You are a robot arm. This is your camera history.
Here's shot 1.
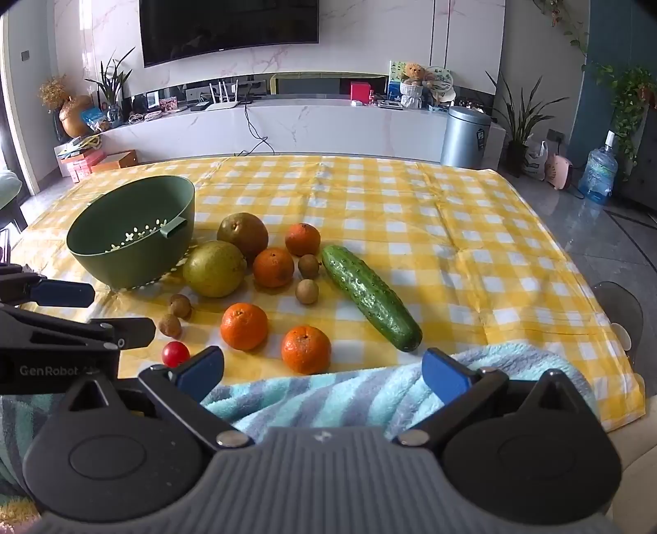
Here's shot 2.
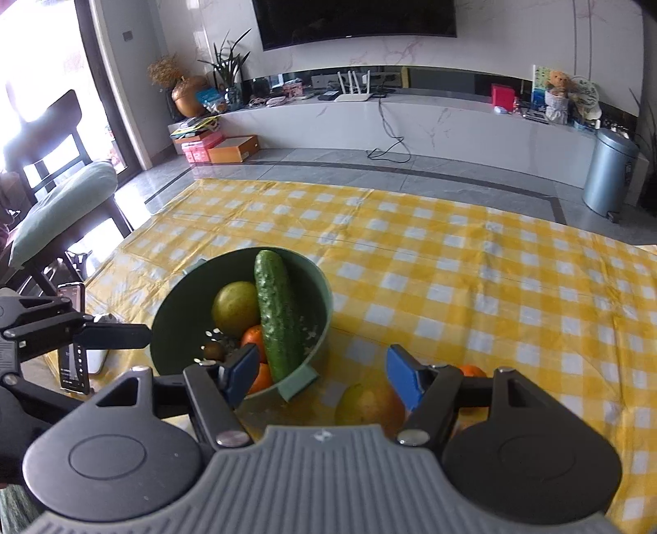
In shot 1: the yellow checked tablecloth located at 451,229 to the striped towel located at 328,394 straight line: 36.7 centimetres.
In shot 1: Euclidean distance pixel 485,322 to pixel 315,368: 20.0 centimetres.
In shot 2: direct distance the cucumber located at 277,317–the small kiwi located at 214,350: 9.9 centimetres.
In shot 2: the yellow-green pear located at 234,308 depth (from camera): 32.9 centimetres.
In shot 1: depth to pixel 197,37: 137.8 centimetres.
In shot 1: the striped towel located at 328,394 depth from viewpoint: 17.8 centimetres.
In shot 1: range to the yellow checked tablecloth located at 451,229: 45.0 centimetres.
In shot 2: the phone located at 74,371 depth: 31.3 centimetres.
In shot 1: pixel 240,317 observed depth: 27.2 centimetres.
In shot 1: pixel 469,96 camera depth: 163.2 centimetres.
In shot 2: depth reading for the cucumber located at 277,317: 29.8 centimetres.
